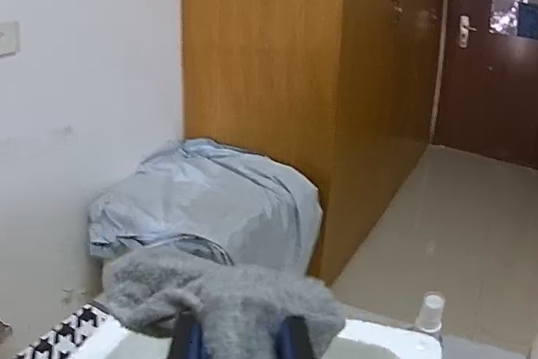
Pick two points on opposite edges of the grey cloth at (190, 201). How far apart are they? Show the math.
True span ≈ 69.0 cm
Edge pixels: (101, 195), (320, 211)
Span in pixels = √((320 - 101)² + (211 - 195)²) = 220 px
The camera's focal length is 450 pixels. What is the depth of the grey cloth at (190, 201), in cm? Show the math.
Distance = focal length × true span / span in pixels = 450 × 69.0 / 220 = 141.1 cm
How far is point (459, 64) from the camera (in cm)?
315.7
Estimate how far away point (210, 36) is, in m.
1.442
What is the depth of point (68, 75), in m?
1.139
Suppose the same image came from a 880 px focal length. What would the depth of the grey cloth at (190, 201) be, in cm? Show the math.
Distance = focal length × true span / span in pixels = 880 × 69.0 / 220 = 276.0 cm
